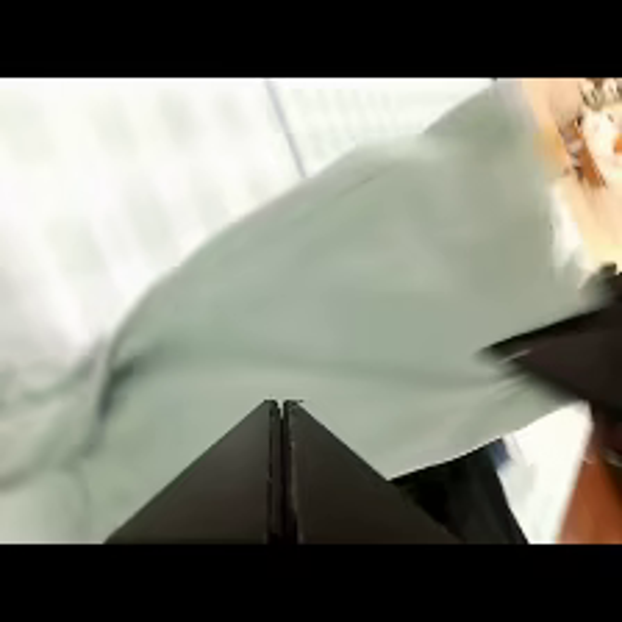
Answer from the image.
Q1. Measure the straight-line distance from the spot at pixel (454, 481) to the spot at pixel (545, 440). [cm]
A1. 46.8

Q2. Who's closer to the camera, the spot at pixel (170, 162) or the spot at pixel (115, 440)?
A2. spot at pixel (115, 440)

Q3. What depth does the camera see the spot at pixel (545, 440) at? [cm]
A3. 104.1

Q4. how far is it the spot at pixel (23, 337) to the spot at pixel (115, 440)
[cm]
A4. 9.1

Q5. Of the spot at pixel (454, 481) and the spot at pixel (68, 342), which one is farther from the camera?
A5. spot at pixel (454, 481)

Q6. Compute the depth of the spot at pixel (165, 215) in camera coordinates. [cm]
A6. 53.7

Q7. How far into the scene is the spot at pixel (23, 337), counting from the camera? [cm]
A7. 41.9

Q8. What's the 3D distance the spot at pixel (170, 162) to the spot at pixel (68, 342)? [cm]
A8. 19.1

